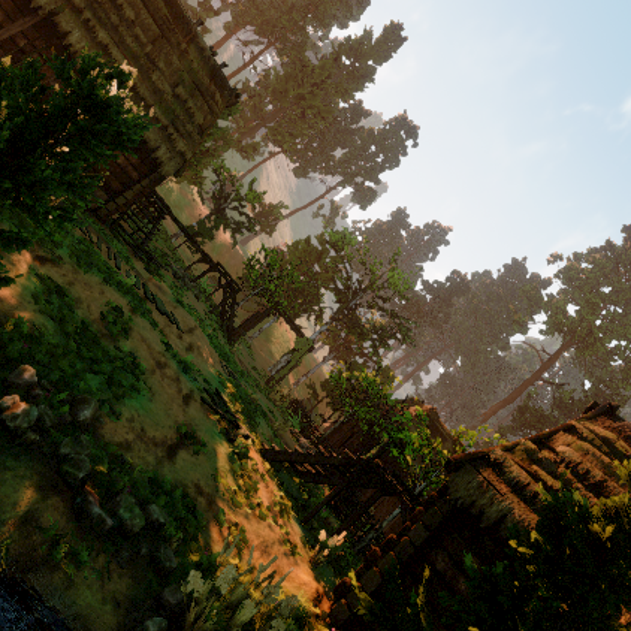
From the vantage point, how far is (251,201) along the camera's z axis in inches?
1481

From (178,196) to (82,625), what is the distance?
47.1 meters

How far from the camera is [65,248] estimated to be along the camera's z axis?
11933 millimetres

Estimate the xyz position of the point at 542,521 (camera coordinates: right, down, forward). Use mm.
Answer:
(2644, 2337, 5536)

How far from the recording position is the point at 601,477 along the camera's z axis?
968 cm

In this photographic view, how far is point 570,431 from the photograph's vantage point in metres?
11.4

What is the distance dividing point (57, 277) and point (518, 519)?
10.0 meters

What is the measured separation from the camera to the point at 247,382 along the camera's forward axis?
73.2 ft

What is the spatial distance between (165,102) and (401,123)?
53360 mm

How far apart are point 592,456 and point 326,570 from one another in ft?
20.7

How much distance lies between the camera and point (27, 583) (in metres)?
6.01

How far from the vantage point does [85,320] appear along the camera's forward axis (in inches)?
410

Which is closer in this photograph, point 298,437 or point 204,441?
point 204,441

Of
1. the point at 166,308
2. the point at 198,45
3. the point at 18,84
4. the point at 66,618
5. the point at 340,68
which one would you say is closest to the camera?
the point at 18,84

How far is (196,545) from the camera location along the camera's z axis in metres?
8.30

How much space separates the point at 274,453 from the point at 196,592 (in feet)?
23.6

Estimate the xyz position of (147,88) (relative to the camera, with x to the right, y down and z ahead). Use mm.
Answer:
(-6043, -8388, 17617)

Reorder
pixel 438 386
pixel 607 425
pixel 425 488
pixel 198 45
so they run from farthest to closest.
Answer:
1. pixel 438 386
2. pixel 198 45
3. pixel 425 488
4. pixel 607 425

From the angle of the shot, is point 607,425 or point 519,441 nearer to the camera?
point 519,441

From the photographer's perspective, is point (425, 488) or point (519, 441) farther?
point (425, 488)

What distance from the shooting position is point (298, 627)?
8.23m

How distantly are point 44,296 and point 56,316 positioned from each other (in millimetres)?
455

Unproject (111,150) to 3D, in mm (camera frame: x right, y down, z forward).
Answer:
(-2082, -1755, 5143)
